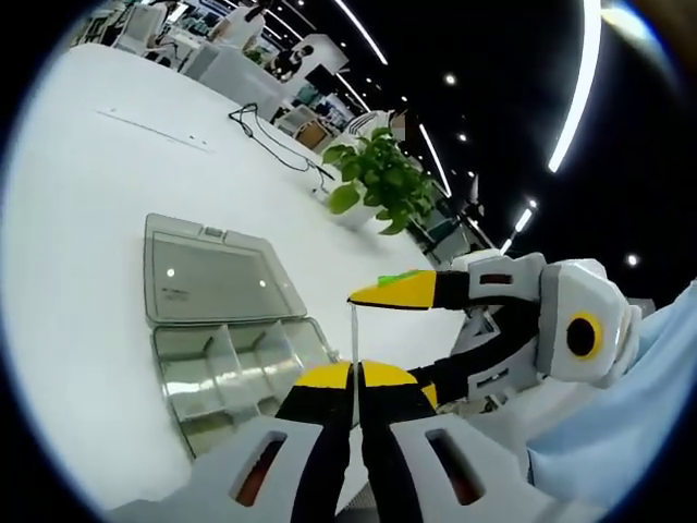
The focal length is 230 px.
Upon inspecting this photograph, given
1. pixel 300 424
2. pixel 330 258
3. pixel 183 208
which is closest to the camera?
pixel 300 424

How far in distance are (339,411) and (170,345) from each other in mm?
138

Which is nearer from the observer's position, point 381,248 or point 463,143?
point 381,248

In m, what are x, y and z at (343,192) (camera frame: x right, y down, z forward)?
(-0.028, -0.179, 0.588)

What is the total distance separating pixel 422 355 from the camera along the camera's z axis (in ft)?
1.581

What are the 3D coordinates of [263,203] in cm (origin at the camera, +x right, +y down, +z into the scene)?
(-17.1, -10.7, 39.8)

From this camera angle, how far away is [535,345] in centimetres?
11.3

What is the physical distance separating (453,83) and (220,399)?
4.625 meters

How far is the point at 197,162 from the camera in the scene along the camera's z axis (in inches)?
11.85

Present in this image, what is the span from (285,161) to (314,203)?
0.201 metres

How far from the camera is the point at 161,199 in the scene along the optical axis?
7.87 inches

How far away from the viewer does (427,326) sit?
65.5cm

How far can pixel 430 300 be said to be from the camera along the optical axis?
0.119 metres

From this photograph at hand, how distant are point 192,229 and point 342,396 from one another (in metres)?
0.211

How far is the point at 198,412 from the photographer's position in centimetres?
11.1

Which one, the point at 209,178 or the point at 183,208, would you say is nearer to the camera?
the point at 183,208

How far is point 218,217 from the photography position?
274mm

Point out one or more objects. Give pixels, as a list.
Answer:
- box (163, 372)
